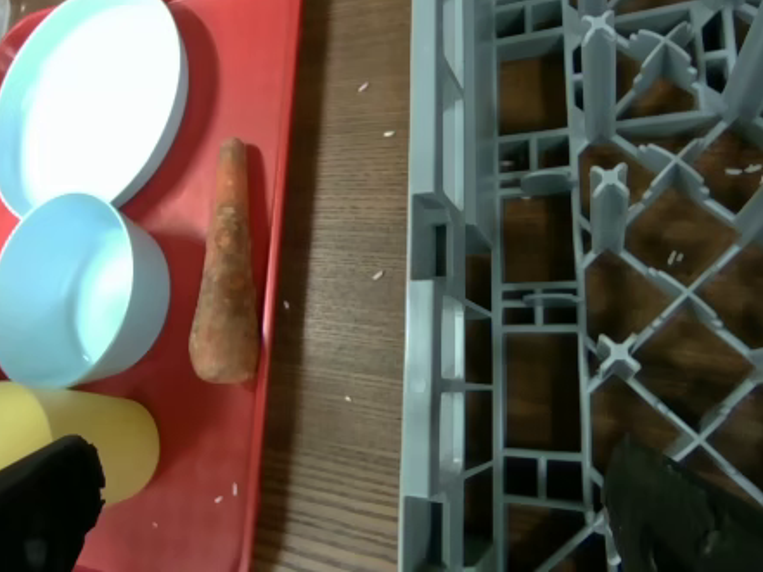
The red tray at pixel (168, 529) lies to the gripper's left.
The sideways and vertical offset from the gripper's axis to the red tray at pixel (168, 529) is 10.2 cm to the left and 19.7 cm down.
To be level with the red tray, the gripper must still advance 15.0 cm.
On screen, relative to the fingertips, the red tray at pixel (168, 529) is lower.
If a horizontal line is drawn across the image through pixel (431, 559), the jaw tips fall above it.
